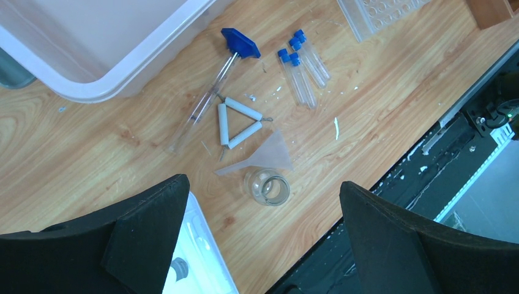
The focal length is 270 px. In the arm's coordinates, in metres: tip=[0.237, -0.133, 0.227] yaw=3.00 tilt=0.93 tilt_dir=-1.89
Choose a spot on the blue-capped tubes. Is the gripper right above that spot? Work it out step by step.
Blue-capped tubes: at (295, 58)
Going straight down, the gripper lands at: (227, 169)
Offset right in the picture ≈ 0.091 m
Offset up in the picture ≈ 0.158 m
Picture right, in the arm's axes = (cos(yaw), sin(yaw)) = (cos(3.00), sin(3.00)) = (-0.990, 0.141)
Picture up, in the arm's axes = (-sin(yaw), cos(yaw)) = (-0.141, -0.990)
Move = offset right × picture right + offset up × picture up = 0.091 × (-0.990, 0.141) + 0.158 × (-0.141, -0.990) = (-0.112, -0.144) m
Goal = tip + move = (0.237, -0.133) + (-0.112, -0.144) = (0.125, -0.277) m
Length of the move = √((-0.112)² + (-0.144)²) = 0.182 m
Lined up (within 0.02 m)? 0.182 ≥ 0.02, so no
